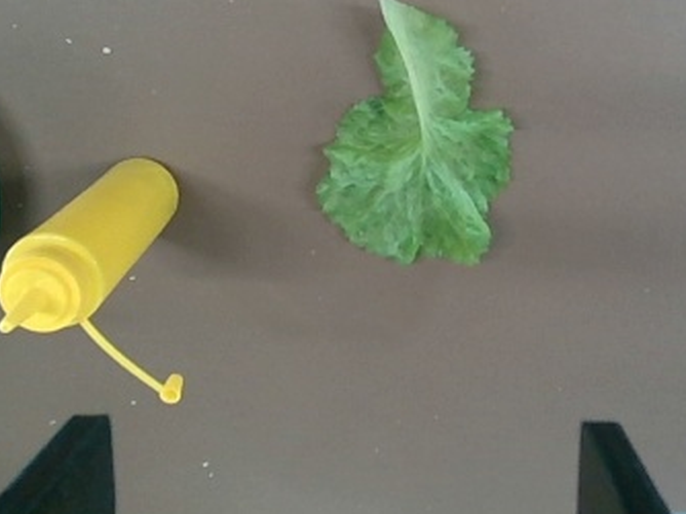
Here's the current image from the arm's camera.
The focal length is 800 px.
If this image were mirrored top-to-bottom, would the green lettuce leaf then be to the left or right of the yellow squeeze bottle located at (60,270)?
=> right
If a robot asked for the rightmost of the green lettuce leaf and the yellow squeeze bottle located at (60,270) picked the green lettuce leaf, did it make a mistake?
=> no
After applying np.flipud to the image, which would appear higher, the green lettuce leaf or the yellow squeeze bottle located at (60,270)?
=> the yellow squeeze bottle
